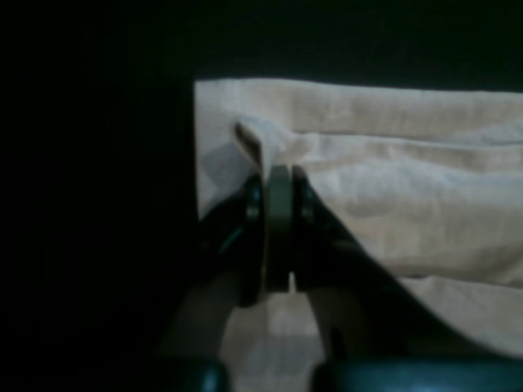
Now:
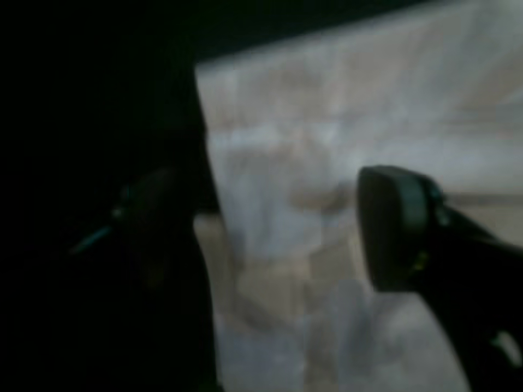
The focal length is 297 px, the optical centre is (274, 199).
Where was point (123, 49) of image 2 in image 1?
[99, 32]
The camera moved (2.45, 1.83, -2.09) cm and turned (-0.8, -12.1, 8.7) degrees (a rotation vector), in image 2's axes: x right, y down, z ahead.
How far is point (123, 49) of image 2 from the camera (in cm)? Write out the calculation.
In image 1: (99, 32)
Lens distortion: small
With the camera's turn undone = (99, 32) rotated by (0.8, 12.1, -8.7) degrees = (154, 65)
Disparity in x = 154 - 123 = 31 px
Pixels from centre = 154 - 274 = -120 px
Depth = (focal length × move right - pixels from centre × move ahead) / disparity = (297 × 2.45 - (-120) × (-2.09)) / 31 = (727.65 - 250.8) / 31 = 476.85 / 31 = 15.4 cm
